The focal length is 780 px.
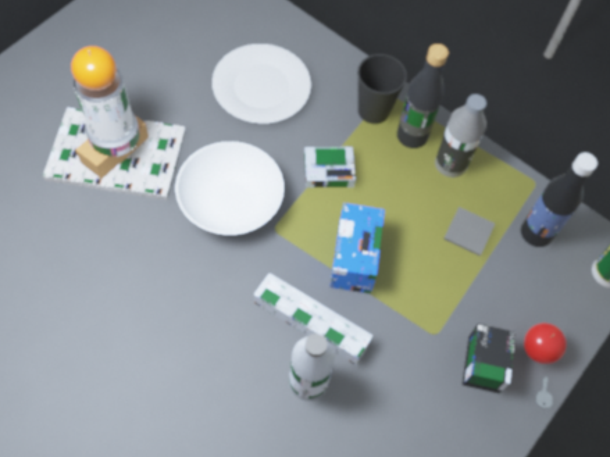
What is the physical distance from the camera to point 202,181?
4.428 feet

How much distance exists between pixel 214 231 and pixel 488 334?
18.31 inches

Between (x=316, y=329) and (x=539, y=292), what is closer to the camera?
(x=316, y=329)

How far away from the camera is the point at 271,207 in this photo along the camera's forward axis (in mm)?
1316

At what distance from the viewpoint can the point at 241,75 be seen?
57.96 inches

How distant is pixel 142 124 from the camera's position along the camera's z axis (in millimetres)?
1344

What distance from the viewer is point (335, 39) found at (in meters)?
1.531

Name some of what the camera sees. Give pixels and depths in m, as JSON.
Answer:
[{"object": "box", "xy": [488, 359], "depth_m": 1.178}, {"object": "bottle", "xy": [311, 367], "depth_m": 1.072}]

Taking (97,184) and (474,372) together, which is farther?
(97,184)

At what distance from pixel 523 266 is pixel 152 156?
2.200 ft

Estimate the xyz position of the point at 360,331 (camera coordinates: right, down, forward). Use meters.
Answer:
(0.087, 0.162, 1.213)

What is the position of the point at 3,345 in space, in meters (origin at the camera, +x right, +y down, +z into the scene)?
(-0.465, 0.181, 1.211)

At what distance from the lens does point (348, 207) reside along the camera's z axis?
50.05 inches

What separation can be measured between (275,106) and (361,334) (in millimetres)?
477

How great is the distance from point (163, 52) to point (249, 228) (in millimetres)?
423

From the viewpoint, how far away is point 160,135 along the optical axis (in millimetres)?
1389

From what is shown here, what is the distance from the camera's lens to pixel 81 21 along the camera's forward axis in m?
1.515
